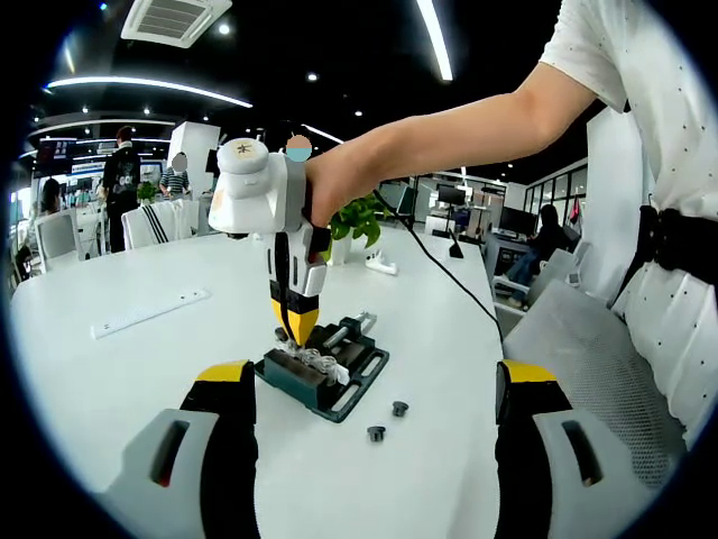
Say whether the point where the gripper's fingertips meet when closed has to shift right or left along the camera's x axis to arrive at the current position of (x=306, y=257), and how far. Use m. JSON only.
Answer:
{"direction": "left", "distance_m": 0.048}

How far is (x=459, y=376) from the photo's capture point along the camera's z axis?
31.6 cm

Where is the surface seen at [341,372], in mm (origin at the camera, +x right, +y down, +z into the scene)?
(-22, 129, 240)

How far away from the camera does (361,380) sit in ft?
0.897

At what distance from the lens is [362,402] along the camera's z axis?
0.255m

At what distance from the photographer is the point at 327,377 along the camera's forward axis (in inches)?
8.89

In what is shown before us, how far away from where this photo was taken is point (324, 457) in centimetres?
16.7

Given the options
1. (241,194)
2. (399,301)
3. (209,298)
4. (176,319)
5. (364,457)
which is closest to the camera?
(241,194)

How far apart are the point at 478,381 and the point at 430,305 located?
273 millimetres

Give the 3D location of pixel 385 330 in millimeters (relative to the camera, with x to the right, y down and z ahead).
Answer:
(46, 141, 434)

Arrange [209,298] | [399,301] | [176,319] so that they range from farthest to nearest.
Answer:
[399,301]
[209,298]
[176,319]

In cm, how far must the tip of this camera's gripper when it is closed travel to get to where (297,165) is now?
14.1

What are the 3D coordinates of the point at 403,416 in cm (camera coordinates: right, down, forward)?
(5.1, 19.5, 23.6)

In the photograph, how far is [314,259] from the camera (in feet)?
0.649

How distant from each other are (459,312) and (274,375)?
46.6 centimetres

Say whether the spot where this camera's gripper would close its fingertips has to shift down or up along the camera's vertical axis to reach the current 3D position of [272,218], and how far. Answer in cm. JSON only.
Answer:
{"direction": "up", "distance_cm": 8.5}

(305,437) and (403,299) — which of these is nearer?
(305,437)

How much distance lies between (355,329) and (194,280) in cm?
47.0

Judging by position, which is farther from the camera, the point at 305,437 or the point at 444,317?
the point at 444,317

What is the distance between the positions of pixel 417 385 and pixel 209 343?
1.088 feet

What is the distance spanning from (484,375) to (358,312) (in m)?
0.285

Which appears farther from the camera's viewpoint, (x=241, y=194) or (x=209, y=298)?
(x=209, y=298)

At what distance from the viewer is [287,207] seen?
158 mm

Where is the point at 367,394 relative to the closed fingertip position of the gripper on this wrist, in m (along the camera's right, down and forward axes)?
(0.004, 0.122, 0.154)

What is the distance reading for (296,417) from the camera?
215mm

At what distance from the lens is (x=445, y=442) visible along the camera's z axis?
0.628ft
